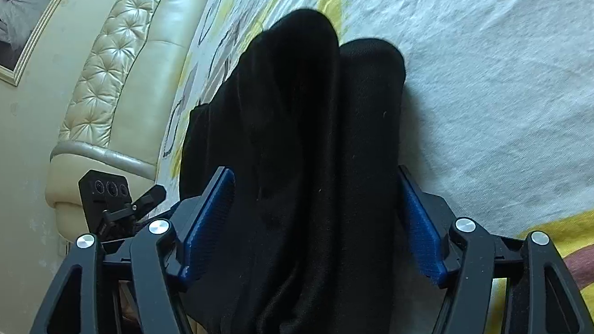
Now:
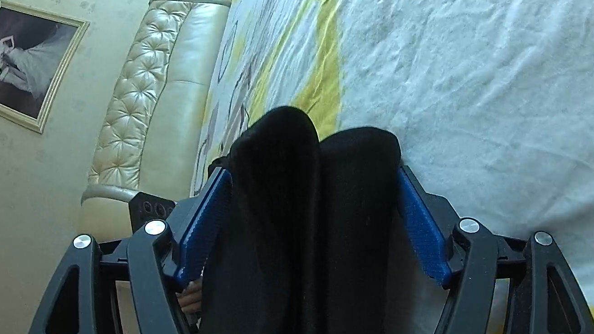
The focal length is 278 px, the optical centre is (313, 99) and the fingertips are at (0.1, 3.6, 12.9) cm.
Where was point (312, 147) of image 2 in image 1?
[332, 47]
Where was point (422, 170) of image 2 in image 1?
[426, 88]
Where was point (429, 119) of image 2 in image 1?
[433, 45]
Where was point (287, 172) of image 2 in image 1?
[307, 68]
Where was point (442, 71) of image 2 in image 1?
[447, 5]
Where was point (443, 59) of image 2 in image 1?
out of view
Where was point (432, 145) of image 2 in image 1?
[436, 66]
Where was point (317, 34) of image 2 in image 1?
out of view
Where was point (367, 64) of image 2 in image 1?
[372, 5]
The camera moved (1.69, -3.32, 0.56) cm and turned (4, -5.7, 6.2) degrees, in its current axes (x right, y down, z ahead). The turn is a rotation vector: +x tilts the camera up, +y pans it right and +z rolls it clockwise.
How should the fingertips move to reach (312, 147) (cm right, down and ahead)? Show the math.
Match in image 1: (332, 47)
Lens distortion: small
Without the rotation = (332, 47) rotated by (-4, 5.7, -6.2) degrees = (355, 63)
Parallax in y = 63 - 147 = -84 px
Pixels from centre = 63 - 99 = -36 px
Depth = (focal length * move down - pixels from centre * move ahead) / parallax = (278 * (-3.32) - (-36) * 0.56) / (-84) = (-922.96 - (-20.16)) / (-84) = -902.8 / (-84) = 10.7 cm
Right of the camera = (x - centre x) * depth / focal length = (312 - 313) * 10.7 / 278 = 0.0 cm
Down from the camera = (y - centre y) * depth / focal length = (147 - 99) * 10.7 / 278 = 1.8 cm
From the fingertips = (right, down, depth) - fingertips = (0.0, 1.8, 10.7) - (0.1, 3.6, 12.9) = (-0.1, -1.8, -2.2) cm
Between the fingers? no
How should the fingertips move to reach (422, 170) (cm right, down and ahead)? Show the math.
Match in image 1: (426, 88)
Lens distortion: too large to triangulate
Depth ≈ 11.1 cm
Right of the camera ≈ 4.7 cm
Down from the camera ≈ 3.1 cm
From the fingertips = (right, down, depth) - fingertips = (4.7, 3.1, 11.1) - (0.1, 3.6, 12.9) = (4.6, -0.5, -1.8) cm
Between the fingers? maybe
